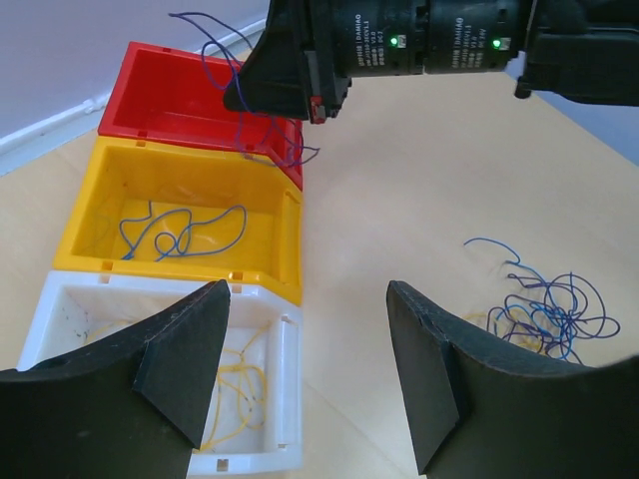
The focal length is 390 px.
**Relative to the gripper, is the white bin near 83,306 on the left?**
Yep.

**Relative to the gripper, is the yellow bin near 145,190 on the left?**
Yep.

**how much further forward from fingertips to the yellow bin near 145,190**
The yellow bin near 145,190 is 7.2 inches ahead.

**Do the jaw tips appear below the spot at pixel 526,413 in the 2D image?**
Nope.

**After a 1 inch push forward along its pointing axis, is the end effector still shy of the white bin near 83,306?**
Yep.

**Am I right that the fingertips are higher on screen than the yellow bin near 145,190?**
Nope.

